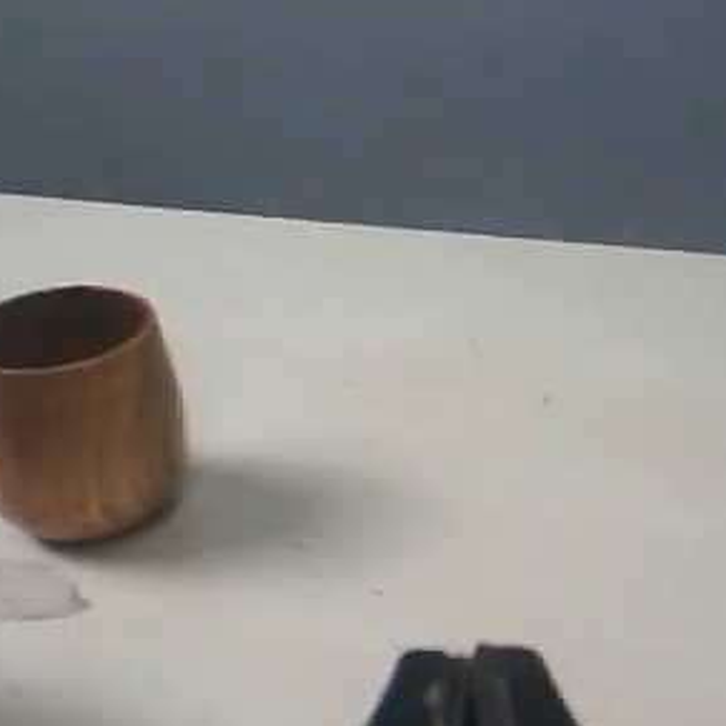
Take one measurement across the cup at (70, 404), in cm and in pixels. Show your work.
Actual span ~ 9.5 cm
Opposite edges: (47, 289), (97, 539)
Apparent span = sqrt((97 - 47)**2 + (539 - 289)**2) = 255 px
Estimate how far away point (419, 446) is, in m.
0.507
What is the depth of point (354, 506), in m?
0.471
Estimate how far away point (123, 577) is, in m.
0.435
